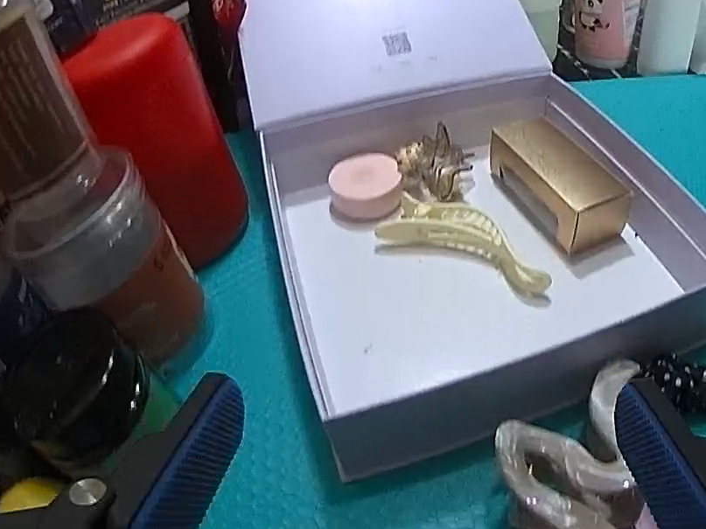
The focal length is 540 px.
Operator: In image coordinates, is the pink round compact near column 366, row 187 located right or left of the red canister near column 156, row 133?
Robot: right
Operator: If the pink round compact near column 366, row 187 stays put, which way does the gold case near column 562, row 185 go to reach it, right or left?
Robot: left
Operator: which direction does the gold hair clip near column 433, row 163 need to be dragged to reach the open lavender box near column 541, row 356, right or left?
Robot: right
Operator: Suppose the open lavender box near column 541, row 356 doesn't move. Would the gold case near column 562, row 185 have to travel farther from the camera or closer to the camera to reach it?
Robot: closer
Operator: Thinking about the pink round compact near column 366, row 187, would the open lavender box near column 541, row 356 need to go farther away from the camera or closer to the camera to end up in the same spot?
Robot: farther
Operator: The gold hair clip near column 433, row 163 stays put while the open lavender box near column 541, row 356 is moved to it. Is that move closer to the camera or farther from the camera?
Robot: farther
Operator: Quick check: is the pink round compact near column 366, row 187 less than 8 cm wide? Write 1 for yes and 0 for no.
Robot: 1
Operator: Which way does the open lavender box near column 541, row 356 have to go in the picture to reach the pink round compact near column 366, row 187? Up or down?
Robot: up
